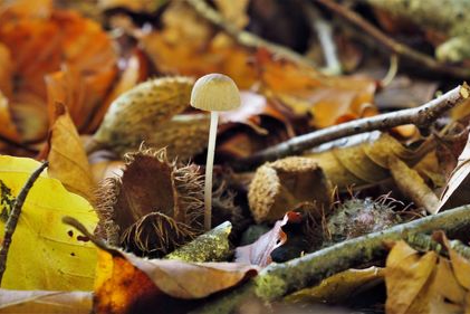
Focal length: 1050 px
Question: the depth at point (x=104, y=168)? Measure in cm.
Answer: 24.3 cm

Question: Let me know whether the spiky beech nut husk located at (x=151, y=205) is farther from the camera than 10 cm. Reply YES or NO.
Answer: YES

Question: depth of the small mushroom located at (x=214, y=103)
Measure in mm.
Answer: 200 mm

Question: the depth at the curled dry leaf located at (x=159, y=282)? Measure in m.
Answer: 0.182 m

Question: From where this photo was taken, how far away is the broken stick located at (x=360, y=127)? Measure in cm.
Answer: 22.8 cm

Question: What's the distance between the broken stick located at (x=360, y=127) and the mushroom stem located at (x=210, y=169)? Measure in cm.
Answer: 3.8 cm

